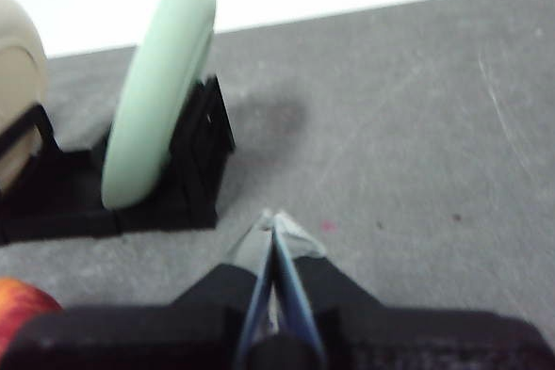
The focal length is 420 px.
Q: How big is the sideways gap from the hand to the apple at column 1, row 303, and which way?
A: 135 mm to the left
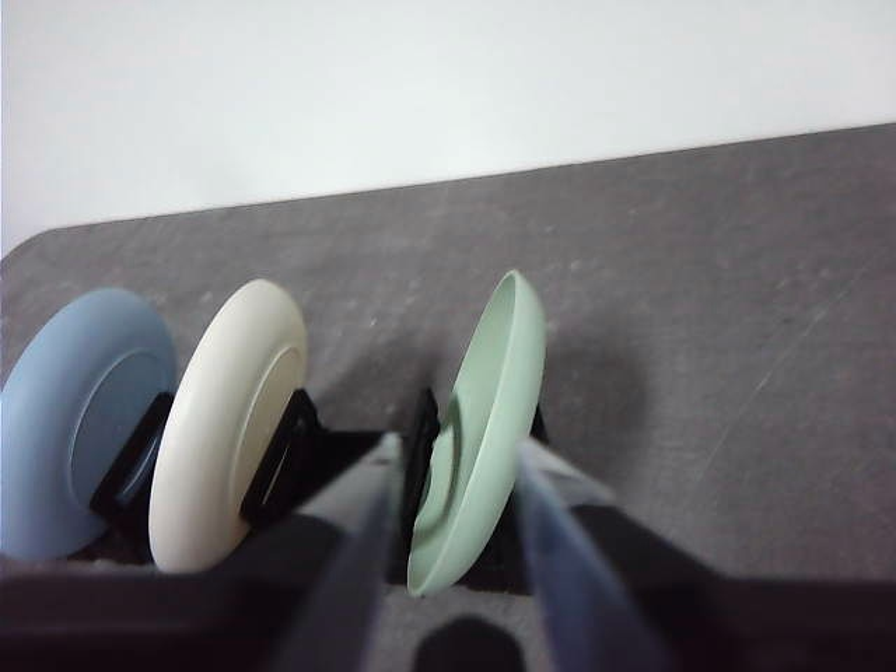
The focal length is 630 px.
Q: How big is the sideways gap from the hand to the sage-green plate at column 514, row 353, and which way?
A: 27 mm to the right
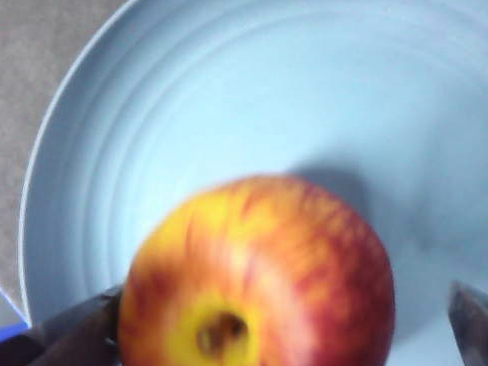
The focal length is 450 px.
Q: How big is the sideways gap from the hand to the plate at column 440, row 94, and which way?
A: 47 mm to the right
